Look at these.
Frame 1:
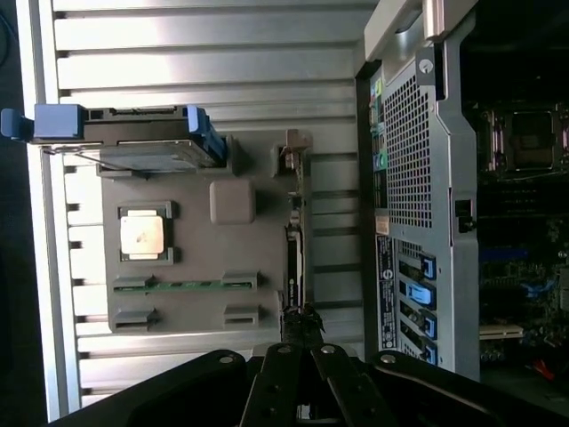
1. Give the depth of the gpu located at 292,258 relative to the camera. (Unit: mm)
297 mm
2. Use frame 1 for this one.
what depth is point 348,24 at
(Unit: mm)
370 mm
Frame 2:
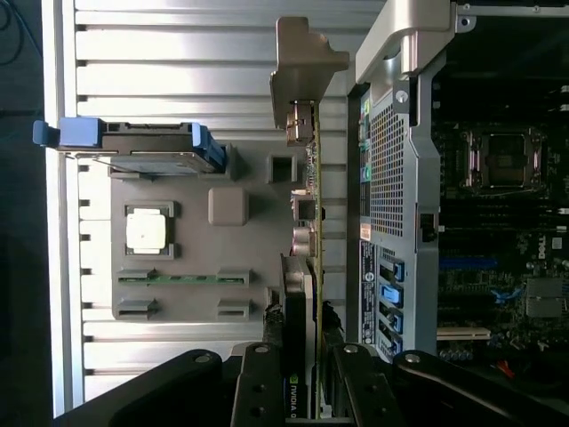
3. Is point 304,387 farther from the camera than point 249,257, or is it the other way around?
point 249,257
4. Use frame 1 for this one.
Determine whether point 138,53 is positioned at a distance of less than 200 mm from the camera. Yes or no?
no
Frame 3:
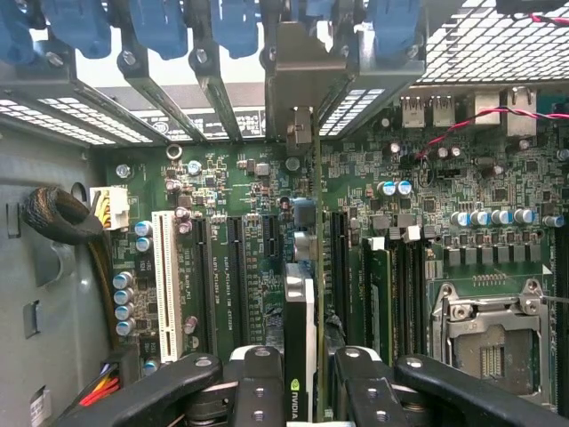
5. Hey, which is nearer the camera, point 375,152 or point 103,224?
point 103,224
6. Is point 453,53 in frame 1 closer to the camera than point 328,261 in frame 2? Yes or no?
yes
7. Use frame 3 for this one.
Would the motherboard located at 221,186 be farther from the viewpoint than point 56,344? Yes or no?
yes
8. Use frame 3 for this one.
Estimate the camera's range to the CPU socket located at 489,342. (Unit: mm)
217 mm
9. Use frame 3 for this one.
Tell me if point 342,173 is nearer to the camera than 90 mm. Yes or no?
no
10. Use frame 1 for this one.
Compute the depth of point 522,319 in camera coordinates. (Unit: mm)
369 mm
